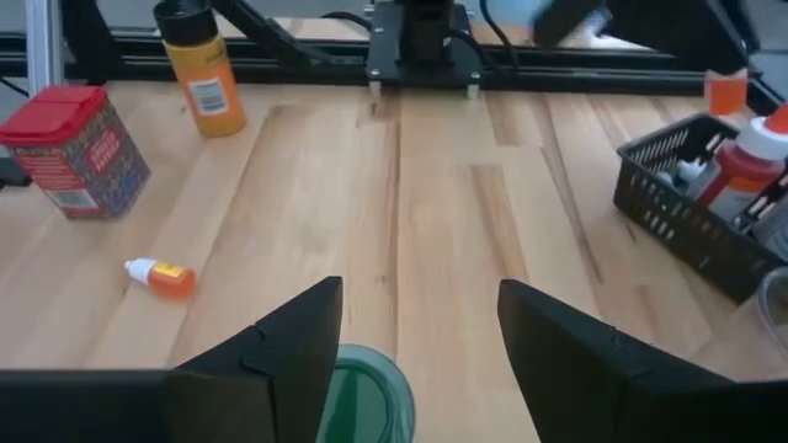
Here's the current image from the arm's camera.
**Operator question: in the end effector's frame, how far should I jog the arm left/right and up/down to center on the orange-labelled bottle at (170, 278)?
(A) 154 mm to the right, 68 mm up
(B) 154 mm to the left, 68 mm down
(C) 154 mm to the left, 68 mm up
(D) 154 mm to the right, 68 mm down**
(B)

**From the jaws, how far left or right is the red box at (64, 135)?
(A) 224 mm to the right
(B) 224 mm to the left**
(B)

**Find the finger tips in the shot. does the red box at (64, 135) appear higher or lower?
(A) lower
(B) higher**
(B)

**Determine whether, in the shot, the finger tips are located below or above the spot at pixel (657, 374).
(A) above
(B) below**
(A)

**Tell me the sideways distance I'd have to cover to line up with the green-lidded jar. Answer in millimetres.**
17 mm to the left

